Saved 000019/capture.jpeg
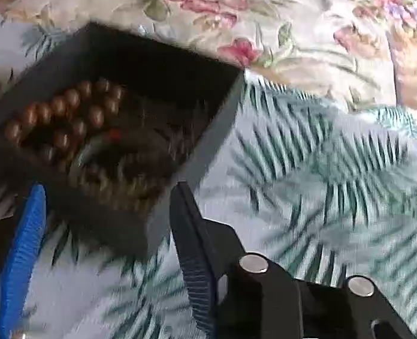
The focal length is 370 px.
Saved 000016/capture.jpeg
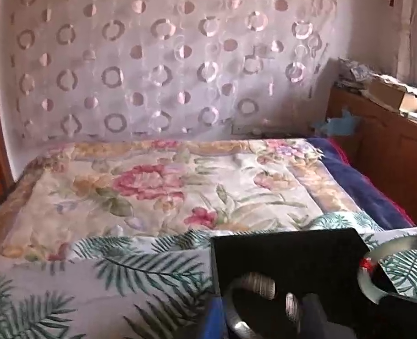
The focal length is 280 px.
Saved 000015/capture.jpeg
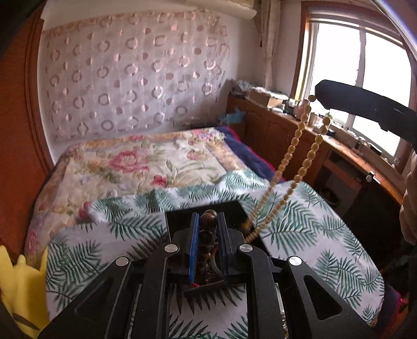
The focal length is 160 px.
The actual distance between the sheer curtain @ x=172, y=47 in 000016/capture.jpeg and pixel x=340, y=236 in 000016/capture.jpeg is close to 70.4 inches.
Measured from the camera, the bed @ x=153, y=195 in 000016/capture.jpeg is 35.7 inches away.
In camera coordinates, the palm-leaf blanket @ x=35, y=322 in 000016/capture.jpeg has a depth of 7.5 inches.
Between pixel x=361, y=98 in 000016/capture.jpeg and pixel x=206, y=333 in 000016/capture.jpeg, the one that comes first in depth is pixel x=206, y=333 in 000016/capture.jpeg.
